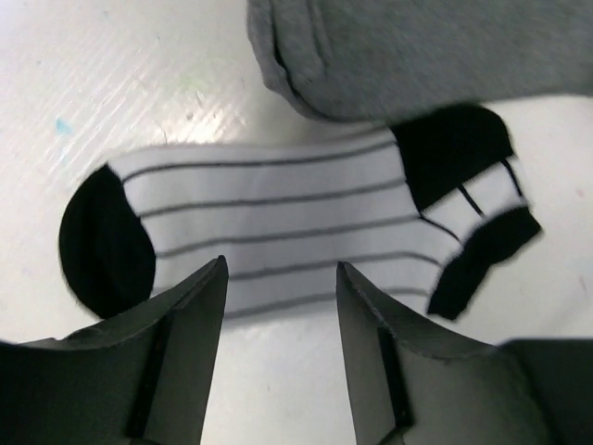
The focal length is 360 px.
Looking at the spot at (273, 380) and the spot at (100, 130), the one further back is the spot at (273, 380).
From the viewpoint of this photo, the spot at (499, 77) is 151 millimeters away.
Between the spot at (193, 49) and the spot at (368, 408), the nearer to the camera turns out to be the spot at (368, 408).
From the viewpoint of this photo, the spot at (460, 216) is 173 millimeters away.
distance from the spot at (100, 130) to the spot at (193, 49) is roughly 52 millimeters
Along the camera's viewing axis, the spot at (332, 158) is 162 millimeters out.
The distance from the spot at (332, 158) to the spot at (368, 408) is 105 millimeters.
